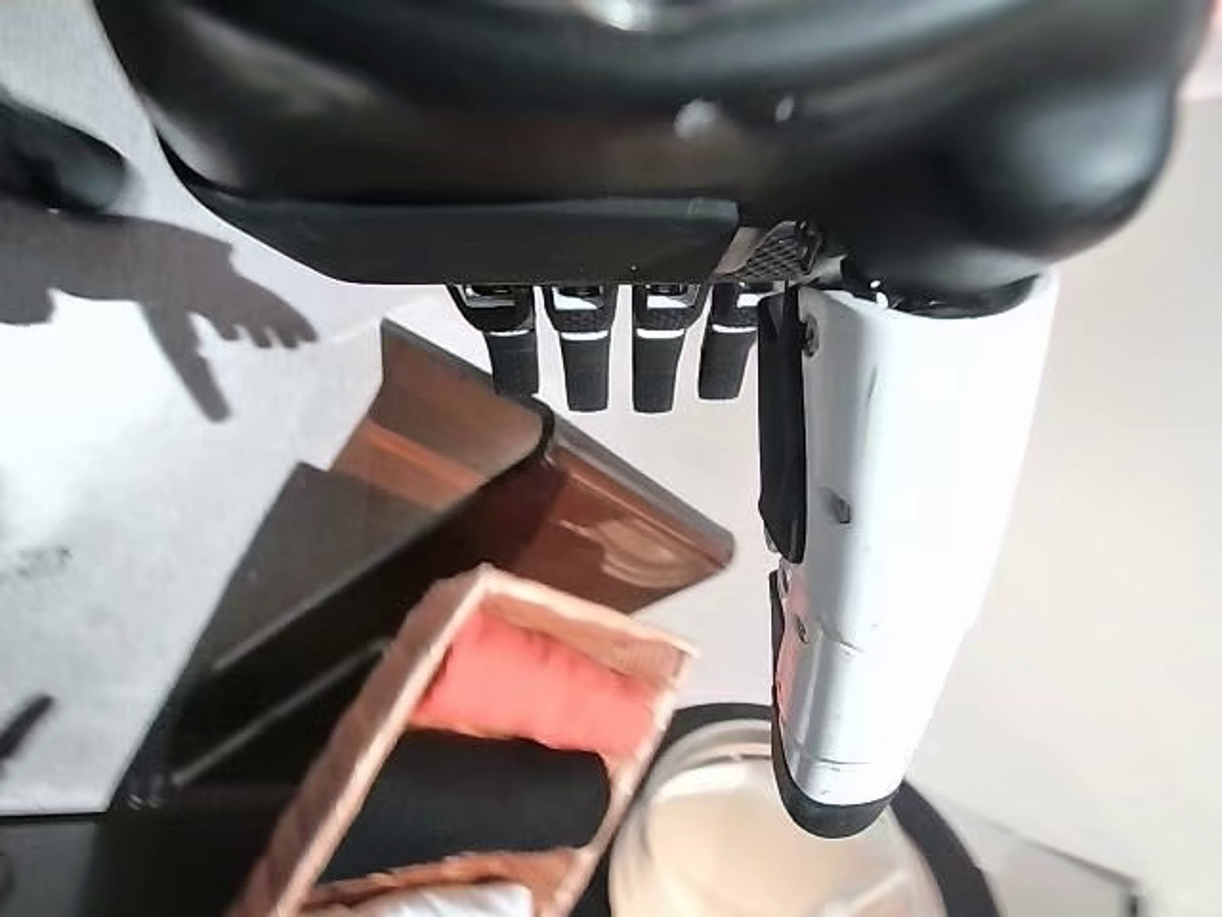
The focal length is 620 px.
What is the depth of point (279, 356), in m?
0.55
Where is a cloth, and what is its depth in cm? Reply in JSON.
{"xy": [506, 679], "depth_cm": 38.8}
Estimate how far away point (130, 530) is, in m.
0.49
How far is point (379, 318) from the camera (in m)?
0.60
